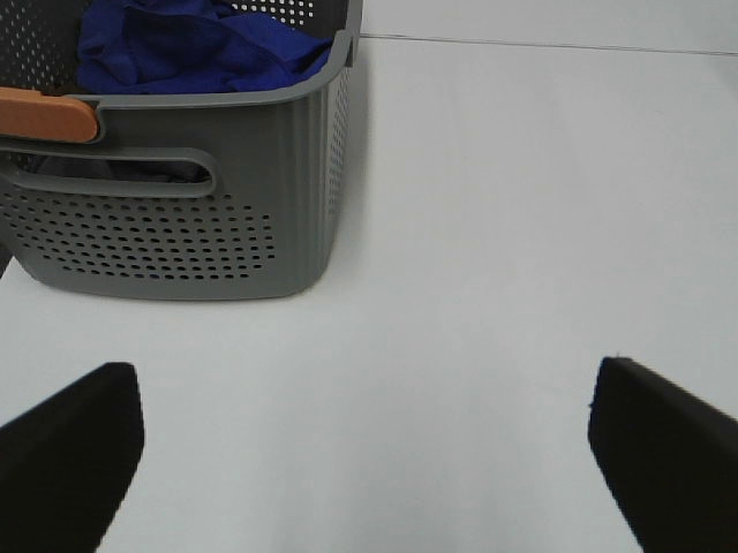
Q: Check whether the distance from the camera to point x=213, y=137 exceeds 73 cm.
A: Nope.
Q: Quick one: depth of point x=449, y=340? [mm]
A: 418 mm.
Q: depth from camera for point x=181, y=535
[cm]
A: 33.0 cm.
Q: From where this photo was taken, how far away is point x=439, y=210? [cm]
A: 50.5 cm.
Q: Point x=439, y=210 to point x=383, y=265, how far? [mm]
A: 83 mm.
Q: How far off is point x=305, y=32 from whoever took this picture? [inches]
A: 24.5 in.
